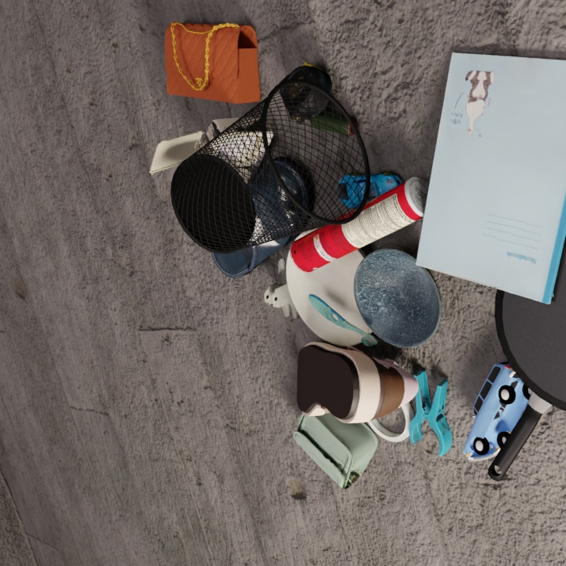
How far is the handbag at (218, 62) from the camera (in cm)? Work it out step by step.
Edges: (165, 62), (258, 62)
Actual size across the line of sight ≈ 14.0 cm
Apparent size = 258 - 165 = 93 px
Focal length ≈ 730 px
Depth = focal length × actual size / apparent size = 730 × 14.0 / 93 = 109.9 cm
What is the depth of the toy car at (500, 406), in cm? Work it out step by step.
Edges: (516, 373), (471, 461)
Actual size across the line of sight ≈ 12.5 cm
Apparent size = √((516 - 471)² + (461 - 373)²) = 99 px
Depth = focal length × actual size / apparent size = 730 × 12.5 / 99 = 92.2 cm
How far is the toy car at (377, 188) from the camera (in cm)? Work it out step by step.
Edges: (340, 201), (394, 172)
Actual size across the line of sight ≈ 8.1 cm
Apparent size = √((394 - 340)² + (201 - 172)²) = 61 px
Depth = focal length × actual size / apparent size = 730 × 8.1 / 61 = 96.9 cm
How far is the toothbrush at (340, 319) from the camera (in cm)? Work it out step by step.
Edges: (308, 296), (376, 344)
Actual size across the line of sight ≈ 12.1 cm
Apparent size = √((376 - 308)² + (344 - 296)²) = 83 px
Depth = focal length × actual size / apparent size = 730 × 12.1 / 83 = 106.4 cm
